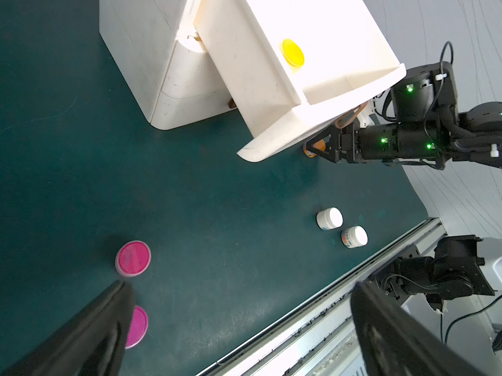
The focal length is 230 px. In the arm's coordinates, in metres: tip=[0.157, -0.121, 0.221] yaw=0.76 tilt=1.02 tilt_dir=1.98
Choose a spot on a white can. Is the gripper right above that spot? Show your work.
White can: pixel (329, 217)
Spot straight below the gripper: (152, 289)
Gap right in the picture ≈ 0.277 m
Gap up in the picture ≈ 0.104 m
Picture right, in the arm's axes = (cos(yaw), sin(yaw)) = (cos(0.76), sin(0.76)) = (0.725, 0.689)
Picture up, in the arm's axes = (-sin(yaw), cos(yaw)) = (-0.689, 0.725)
Move = gap right × picture right + gap up × picture up = 0.277 × (0.725, 0.689) + 0.104 × (-0.689, 0.725) = (0.129, 0.266) m
Goal = tip + move = (0.157, -0.121) + (0.129, 0.266) = (0.286, 0.145) m
Distance to move = √(0.129² + 0.266²) = 0.296 m
Lined up (within 0.02 m)? 0.296 ≥ 0.02, so no
